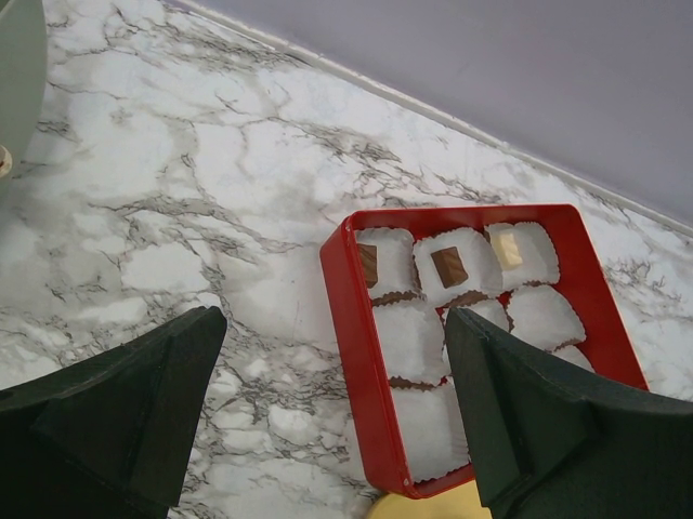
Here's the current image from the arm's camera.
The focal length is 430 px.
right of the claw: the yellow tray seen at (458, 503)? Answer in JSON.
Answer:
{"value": true}
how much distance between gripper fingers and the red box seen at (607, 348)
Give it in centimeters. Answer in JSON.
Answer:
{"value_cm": 34.8}
